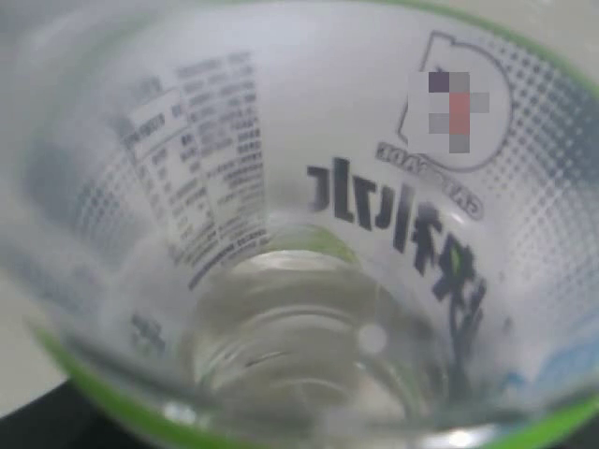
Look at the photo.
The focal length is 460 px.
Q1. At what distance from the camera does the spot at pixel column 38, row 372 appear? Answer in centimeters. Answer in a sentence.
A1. The range from the camera to the spot at pixel column 38, row 372 is 16.9 cm.

